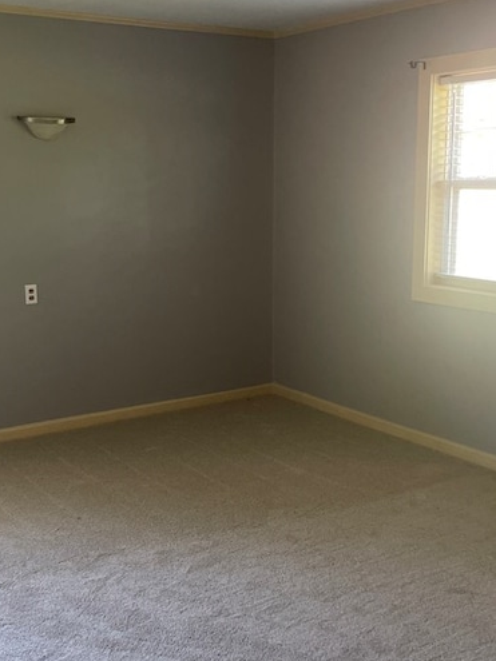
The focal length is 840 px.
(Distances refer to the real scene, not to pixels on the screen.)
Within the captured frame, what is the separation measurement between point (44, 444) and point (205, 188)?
1.80 m

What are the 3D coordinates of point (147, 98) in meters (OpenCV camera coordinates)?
(-0.58, -1.33, 4.82)

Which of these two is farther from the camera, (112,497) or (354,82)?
(354,82)

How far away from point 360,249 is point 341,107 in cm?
81

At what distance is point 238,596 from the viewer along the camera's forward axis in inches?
116

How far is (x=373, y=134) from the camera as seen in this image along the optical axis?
4648 mm

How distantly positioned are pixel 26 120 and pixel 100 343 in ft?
4.32

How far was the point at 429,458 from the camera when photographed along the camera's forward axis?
4366mm

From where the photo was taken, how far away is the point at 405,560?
323 centimetres

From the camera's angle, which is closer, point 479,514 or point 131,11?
point 479,514

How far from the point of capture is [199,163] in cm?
509

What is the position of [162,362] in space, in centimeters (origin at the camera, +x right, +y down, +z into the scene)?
(-52, 20, 513)

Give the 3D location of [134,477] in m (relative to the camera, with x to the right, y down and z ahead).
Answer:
(-0.55, 0.72, 4.09)

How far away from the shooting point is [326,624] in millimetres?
2775

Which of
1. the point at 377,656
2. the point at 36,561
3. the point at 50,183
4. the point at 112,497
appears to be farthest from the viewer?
the point at 50,183

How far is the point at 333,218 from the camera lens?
4.99m

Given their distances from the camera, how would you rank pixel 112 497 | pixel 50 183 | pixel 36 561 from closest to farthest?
pixel 36 561 → pixel 112 497 → pixel 50 183

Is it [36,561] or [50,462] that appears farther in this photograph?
[50,462]

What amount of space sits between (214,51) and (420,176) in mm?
1527

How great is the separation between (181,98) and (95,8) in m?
0.80

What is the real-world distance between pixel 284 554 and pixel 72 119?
8.43 ft

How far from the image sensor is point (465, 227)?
14.1 feet

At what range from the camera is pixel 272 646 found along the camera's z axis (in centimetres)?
264
